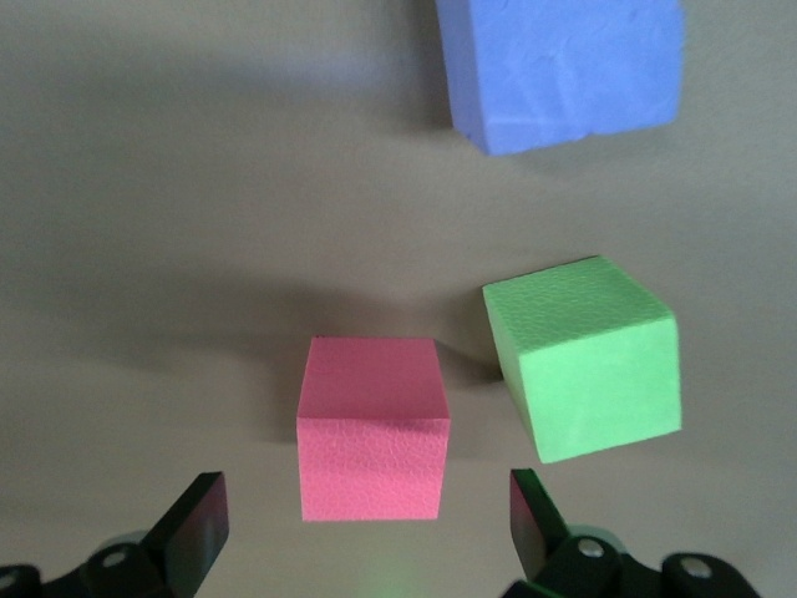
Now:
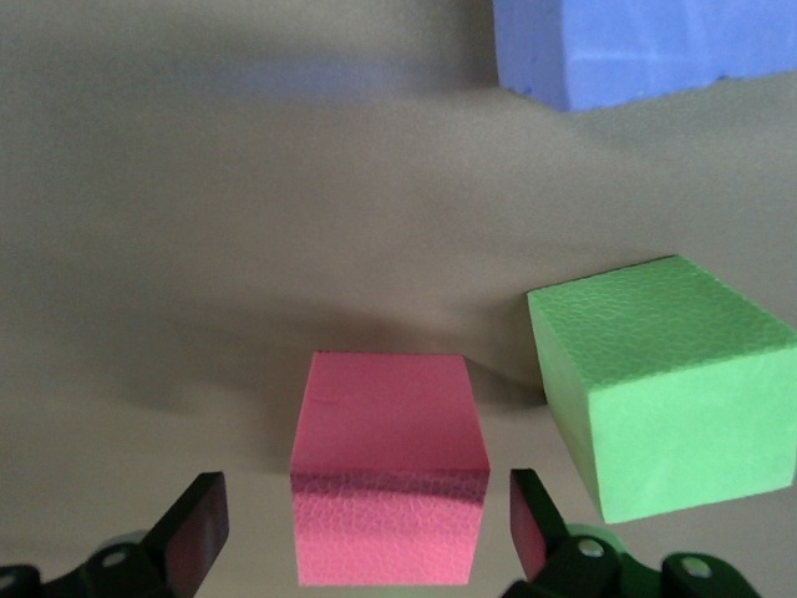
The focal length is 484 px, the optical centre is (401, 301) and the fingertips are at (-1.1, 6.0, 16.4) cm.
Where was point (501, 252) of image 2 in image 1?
[460, 254]
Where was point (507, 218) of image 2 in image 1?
[464, 228]
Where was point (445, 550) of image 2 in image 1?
[417, 488]
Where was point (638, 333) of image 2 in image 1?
[560, 313]
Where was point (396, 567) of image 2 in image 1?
[380, 503]
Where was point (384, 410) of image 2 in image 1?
[368, 377]
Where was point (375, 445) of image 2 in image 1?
[361, 401]
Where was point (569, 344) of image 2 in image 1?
[509, 323]
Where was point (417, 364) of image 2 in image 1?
[396, 345]
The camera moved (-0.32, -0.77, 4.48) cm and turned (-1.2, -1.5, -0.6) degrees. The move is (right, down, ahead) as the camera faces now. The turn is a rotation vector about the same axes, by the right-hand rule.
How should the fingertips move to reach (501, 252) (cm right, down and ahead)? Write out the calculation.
Same point in image 1: (460, 254)
Lens distortion: small
Corrected for the turn = (460, 254) rotated by (1.2, 1.5, 0.6) degrees = (474, 244)
Shift in x = 474 - 501 = -27 px
Pixels from centre = 474 - 401 = 73 px
Depth = (focal length * move right - pixels from centre * move ahead) / shift = (484 * (-0.32) - 73 * 4.48) / (-27) = (-154.88 - 327.04) / (-27) = -481.92 / (-27) = 17.8 cm
Right of the camera = (x - centre x) * depth / focal length = (501 - 401) * 17.8 / 484 = 3.7 cm
Down from the camera = (y - centre y) * depth / focal length = (252 - 301) * 17.8 / 484 = -1.8 cm
Offset = (right, down, depth) - fingertips = (3.7, -1.8, 17.8) - (-1.1, 6.0, 16.4) = (4.8, -7.8, 1.4) cm
Is that point where the fingertips would close? no
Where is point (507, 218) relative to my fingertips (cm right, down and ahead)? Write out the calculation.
Same point in image 1: (464, 228)
Lens distortion: small
Corrected for the turn = (464, 228) rotated by (1.2, 1.5, 0.6) degrees = (478, 218)
Shift in x = 478 - 507 = -29 px
Pixels from centre = 478 - 401 = 77 px
Depth = (focal length * move right - pixels from centre * move ahead) / shift = (484 * (-0.32) - 77 * 4.48) / (-29) = (-154.88 - 344.96) / (-29) = -499.84 / (-29) = 17.2 cm
Right of the camera = (x - centre x) * depth / focal length = (507 - 401) * 17.2 / 484 = 3.8 cm
Down from the camera = (y - centre y) * depth / focal length = (218 - 301) * 17.2 / 484 = -2.9 cm
Offset = (right, down, depth) - fingertips = (3.8, -2.9, 17.2) - (-1.1, 6.0, 16.4) = (4.9, -8.9, 0.8) cm
Is that point where the fingertips would close? no
